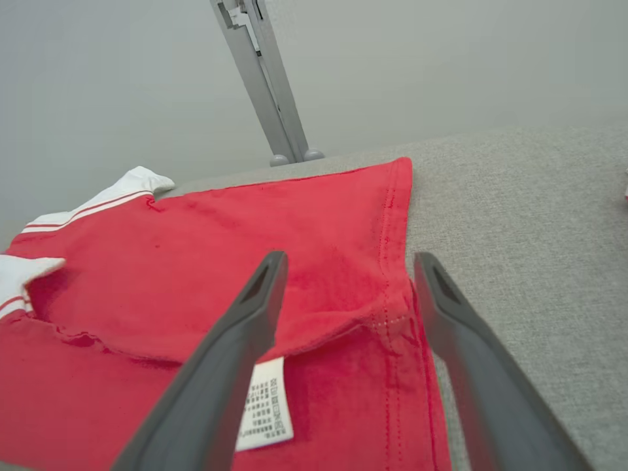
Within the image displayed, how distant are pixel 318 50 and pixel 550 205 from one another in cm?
45.7

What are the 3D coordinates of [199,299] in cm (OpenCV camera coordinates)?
(-7.6, 4.3, 22.3)

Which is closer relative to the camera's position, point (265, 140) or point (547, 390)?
point (547, 390)

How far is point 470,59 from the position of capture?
506mm

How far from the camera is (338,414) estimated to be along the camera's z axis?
14.4cm

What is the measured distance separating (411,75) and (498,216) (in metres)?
0.42

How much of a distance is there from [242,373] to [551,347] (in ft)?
0.48

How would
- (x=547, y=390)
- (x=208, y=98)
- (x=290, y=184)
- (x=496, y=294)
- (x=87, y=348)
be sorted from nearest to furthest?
1. (x=547, y=390)
2. (x=496, y=294)
3. (x=87, y=348)
4. (x=290, y=184)
5. (x=208, y=98)

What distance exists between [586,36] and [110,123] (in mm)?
855

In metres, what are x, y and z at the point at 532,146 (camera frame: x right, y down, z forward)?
(0.190, -0.077, 0.264)

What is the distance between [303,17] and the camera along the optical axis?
49.9 centimetres

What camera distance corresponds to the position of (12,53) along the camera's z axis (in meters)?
0.58

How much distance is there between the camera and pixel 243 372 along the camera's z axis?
0.242 ft

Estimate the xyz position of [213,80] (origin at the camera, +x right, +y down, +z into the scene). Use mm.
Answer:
(-174, -273, 576)

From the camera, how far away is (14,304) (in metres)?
0.26

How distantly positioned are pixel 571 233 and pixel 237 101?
564 mm

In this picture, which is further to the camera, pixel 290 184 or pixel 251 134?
pixel 251 134

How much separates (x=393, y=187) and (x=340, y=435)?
16.7 cm

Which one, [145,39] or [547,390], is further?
[145,39]

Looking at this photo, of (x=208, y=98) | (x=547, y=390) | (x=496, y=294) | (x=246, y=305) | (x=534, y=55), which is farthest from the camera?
(x=208, y=98)

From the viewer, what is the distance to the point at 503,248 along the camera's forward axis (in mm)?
187

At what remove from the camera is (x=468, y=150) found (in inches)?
11.21

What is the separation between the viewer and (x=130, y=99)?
0.61 meters
